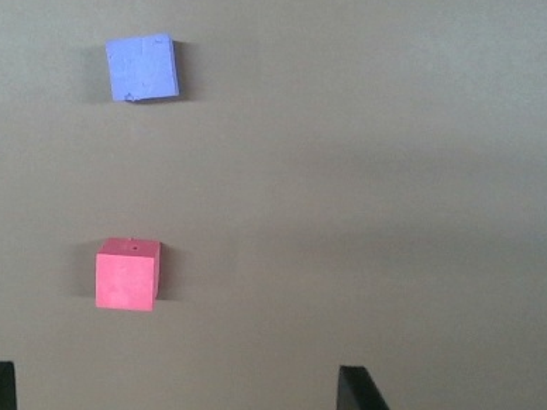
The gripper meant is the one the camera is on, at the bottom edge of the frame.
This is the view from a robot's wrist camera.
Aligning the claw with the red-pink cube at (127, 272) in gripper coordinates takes 7.7 cm to the left and 5.7 cm down.
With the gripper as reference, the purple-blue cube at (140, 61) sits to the left.
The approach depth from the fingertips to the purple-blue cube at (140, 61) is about 37.6 cm.
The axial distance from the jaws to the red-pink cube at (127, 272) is 39.6 cm.
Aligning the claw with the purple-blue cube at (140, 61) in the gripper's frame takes 5.9 cm to the left and 15.4 cm up.
